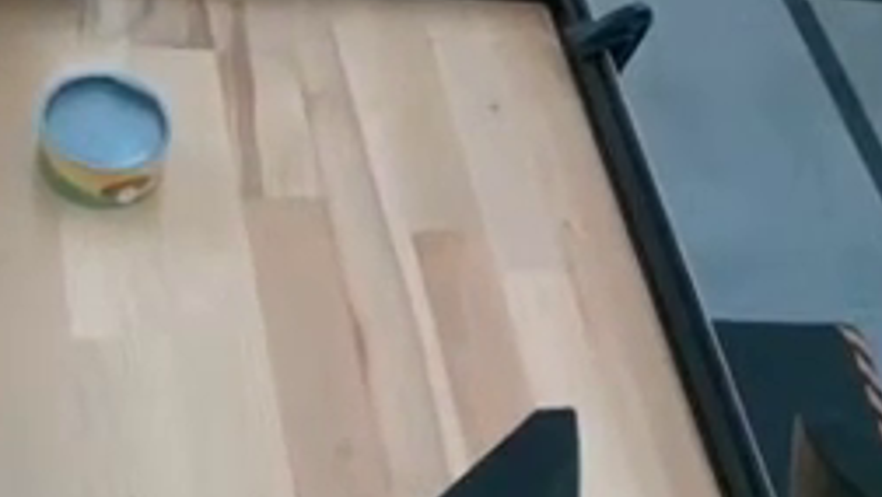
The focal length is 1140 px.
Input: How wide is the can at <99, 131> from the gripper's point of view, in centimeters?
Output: about 6.0 cm
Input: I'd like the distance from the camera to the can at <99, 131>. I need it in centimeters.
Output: about 57.9 cm
